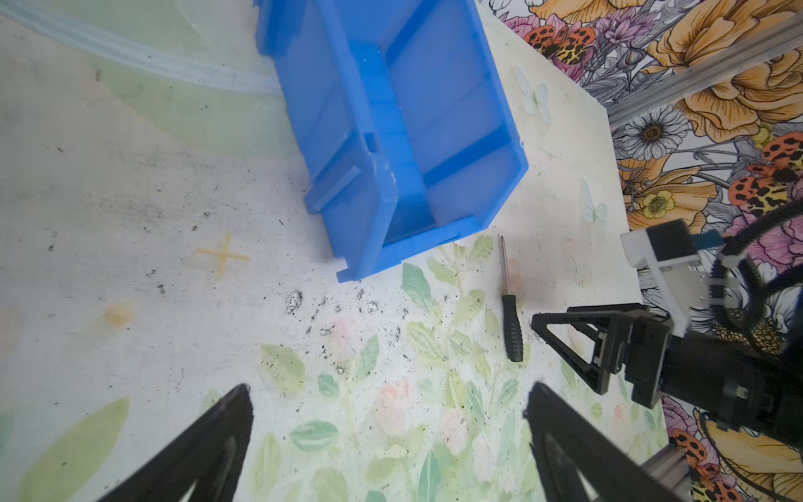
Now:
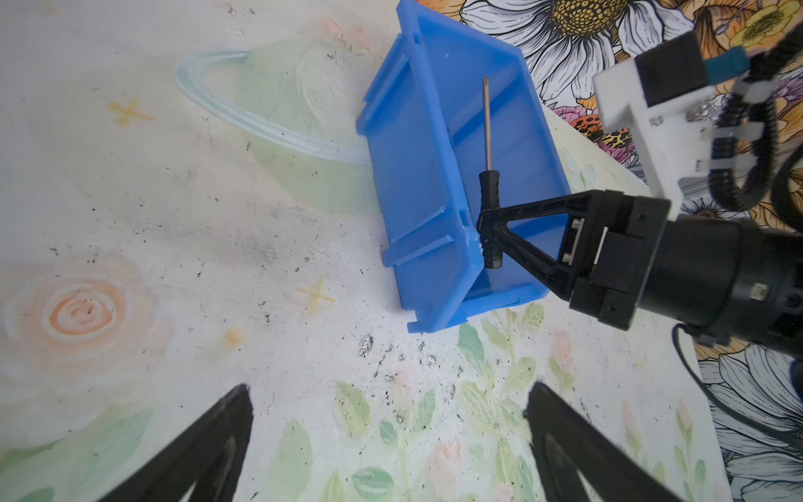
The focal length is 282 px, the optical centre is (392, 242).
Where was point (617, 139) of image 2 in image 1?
[572, 54]
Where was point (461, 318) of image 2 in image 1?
[393, 260]
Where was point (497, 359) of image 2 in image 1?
[444, 295]
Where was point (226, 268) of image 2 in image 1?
[92, 236]
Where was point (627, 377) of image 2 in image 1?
[573, 294]
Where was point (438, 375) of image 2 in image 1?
[381, 321]
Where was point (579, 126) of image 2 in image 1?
[532, 40]
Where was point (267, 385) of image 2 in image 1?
[172, 362]
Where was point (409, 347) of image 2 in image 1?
[346, 296]
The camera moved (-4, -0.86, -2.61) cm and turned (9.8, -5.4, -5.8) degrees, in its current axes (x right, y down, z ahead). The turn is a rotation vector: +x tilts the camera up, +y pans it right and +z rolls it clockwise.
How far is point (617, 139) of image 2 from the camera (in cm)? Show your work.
Same point in image 1: (572, 54)
Lens distortion: small, but non-square pixels can throw off triangulation
Depth by eye ≈ 62.4 cm
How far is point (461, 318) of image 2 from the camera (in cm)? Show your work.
Same point in image 1: (393, 260)
Lens distortion: small
Corrected for the turn = (393, 260) rotated by (-9.8, 5.4, 5.8) degrees = (416, 311)
Disparity in x = 416 - 461 = -45 px
Pixels from centre = 416 - 392 = 24 px
Depth = (focal length * move right - pixels from centre * move ahead) / disparity = (282 * (-4) - 24 * (-2.61)) / (-45) = (-1128 - (-62.64)) / (-45) = -1065.36 / (-45) = 23.7 cm
